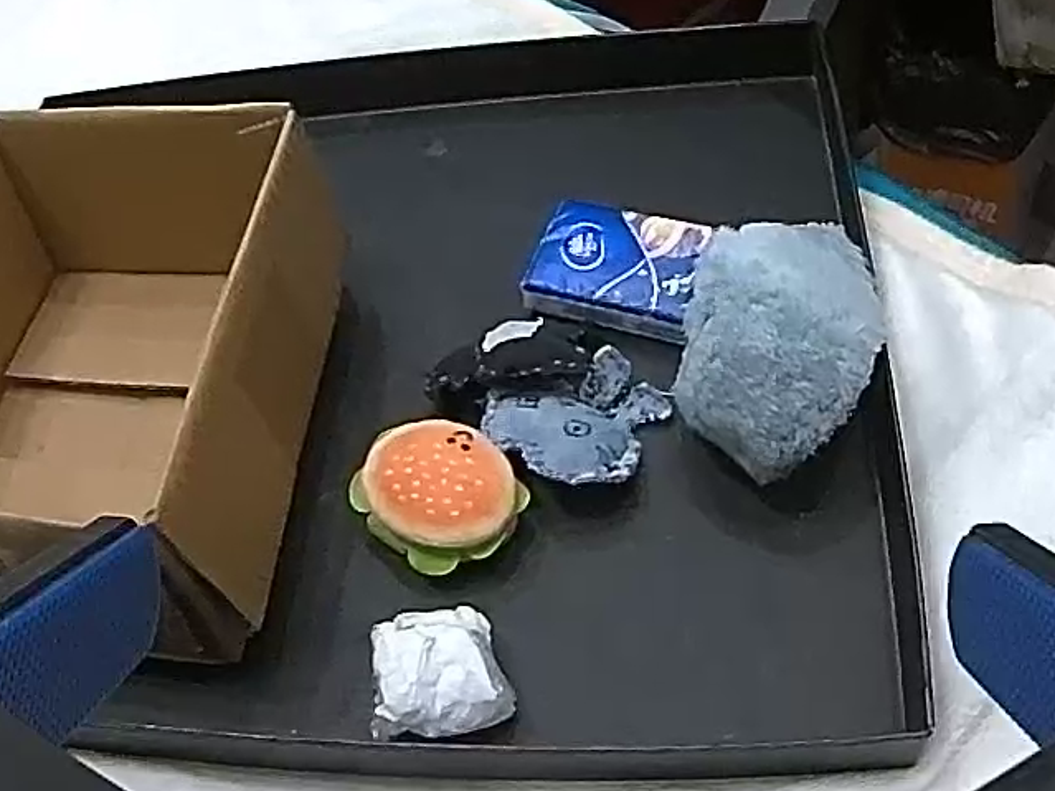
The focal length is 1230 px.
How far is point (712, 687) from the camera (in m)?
0.379
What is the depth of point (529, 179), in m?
0.556
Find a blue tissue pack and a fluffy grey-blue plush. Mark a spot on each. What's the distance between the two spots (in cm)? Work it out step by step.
Blue tissue pack: at (603, 265), depth ~ 48.7 cm
Fluffy grey-blue plush: at (786, 316), depth ~ 39.3 cm
Difference in the image plane ~ 5.8 cm
Depth difference = 48.7 - 39.3 = 9.4 cm
Distance = sqrt(difference in the image plane**2 + depth difference**2) = sqrt(5.8**2 + 9.4**2) = 11.0 cm
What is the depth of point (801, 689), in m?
0.375
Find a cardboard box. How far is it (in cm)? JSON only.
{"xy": [99, 324], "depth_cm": 51.2}
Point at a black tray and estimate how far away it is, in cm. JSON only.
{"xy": [685, 623], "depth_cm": 39.7}
